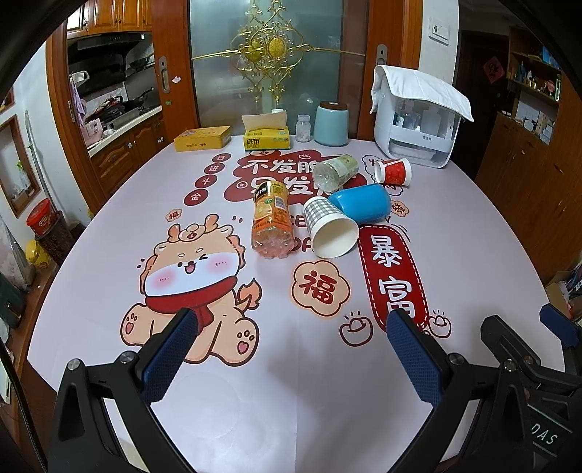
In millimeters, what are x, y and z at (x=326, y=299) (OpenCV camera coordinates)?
(49, 70, 290)

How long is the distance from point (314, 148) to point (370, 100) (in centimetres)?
29.0

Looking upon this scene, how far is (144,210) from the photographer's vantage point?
16.74 inches

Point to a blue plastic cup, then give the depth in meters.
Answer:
(361, 203), 0.355 meters

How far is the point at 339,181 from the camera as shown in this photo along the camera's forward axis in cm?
42.6

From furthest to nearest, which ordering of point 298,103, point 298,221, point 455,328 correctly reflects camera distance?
point 298,103, point 298,221, point 455,328

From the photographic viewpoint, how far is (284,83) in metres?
0.618

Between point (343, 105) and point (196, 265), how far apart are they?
607mm

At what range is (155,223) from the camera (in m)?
0.396

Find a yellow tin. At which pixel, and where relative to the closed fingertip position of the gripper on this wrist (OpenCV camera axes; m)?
[203, 139], offset (-0.275, -0.380, 0.490)

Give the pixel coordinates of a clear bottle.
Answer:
[335,173]

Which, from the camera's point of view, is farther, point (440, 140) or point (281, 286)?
point (440, 140)

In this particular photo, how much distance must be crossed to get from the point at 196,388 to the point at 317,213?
0.284m

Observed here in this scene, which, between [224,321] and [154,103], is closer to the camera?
[224,321]

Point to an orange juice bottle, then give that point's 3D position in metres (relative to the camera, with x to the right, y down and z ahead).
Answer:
(272, 219), at (-0.023, -0.037, 0.304)

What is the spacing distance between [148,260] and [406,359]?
38.7 centimetres

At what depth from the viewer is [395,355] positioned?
0.760 feet

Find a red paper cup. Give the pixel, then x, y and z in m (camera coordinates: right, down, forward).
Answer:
[394, 171], at (0.243, -0.173, 0.457)

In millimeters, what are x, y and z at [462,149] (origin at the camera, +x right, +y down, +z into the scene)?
(2290, -1288, 2098)

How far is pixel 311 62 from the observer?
0.559 metres

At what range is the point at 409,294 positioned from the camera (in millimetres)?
291

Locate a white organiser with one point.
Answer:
[417,123]

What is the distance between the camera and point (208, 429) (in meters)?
0.171
